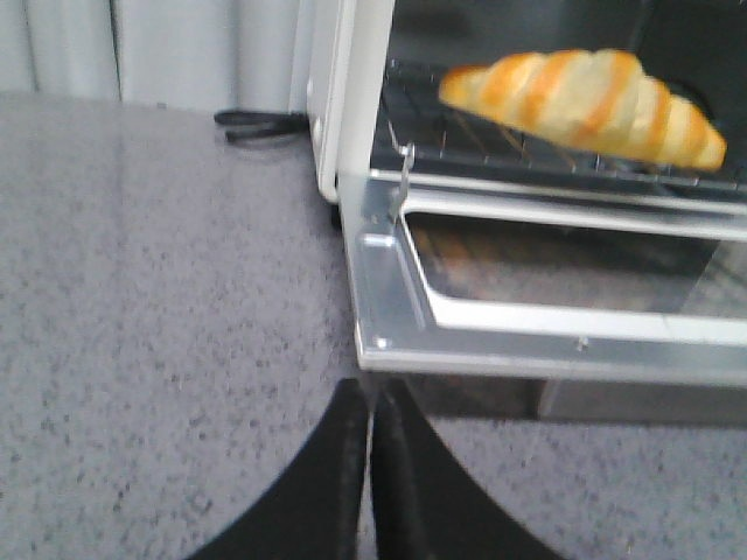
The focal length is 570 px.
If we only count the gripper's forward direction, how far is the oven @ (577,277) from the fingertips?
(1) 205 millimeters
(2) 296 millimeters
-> 1
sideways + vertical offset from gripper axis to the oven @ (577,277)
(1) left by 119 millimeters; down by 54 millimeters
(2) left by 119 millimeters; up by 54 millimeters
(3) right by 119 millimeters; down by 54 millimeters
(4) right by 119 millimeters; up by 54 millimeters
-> 3
